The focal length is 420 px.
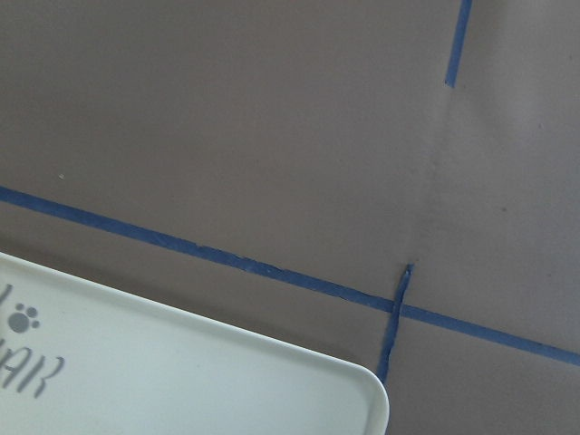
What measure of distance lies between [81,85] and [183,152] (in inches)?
3.55

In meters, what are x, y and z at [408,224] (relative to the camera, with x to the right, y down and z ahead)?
(0.099, 0.004, 0.355)

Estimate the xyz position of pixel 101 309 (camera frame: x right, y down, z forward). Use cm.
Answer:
(-13.2, 6.3, 29.6)

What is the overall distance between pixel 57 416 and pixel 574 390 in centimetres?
41.2

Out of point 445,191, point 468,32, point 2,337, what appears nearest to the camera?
point 2,337

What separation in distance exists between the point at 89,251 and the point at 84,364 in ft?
0.256

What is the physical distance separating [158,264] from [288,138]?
142 millimetres

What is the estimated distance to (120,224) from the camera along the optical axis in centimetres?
30.8

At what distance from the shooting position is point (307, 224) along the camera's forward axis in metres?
0.337

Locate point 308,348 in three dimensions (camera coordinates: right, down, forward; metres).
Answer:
(0.014, 0.099, 0.323)

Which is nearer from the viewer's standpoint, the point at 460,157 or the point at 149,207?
the point at 149,207

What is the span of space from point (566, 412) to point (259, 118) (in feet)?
1.189

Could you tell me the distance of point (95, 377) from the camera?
28.9 cm

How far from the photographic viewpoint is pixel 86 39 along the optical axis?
322 millimetres

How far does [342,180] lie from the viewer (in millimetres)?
348

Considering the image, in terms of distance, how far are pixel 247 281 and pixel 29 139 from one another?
189 mm

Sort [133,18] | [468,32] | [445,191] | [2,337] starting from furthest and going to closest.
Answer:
[468,32] → [445,191] → [133,18] → [2,337]

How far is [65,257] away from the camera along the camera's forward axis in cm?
29.7

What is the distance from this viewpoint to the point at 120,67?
32.4 centimetres

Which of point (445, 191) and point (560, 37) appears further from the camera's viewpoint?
point (560, 37)

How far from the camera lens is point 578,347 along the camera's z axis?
1.220ft

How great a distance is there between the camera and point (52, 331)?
0.287m

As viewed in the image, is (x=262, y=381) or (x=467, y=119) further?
(x=467, y=119)
